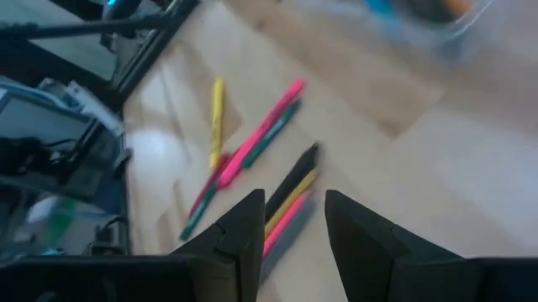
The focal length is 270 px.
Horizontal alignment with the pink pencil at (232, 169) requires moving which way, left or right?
left
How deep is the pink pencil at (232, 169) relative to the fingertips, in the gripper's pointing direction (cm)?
16 centimeters
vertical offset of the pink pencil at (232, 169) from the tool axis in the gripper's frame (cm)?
6 centimeters down
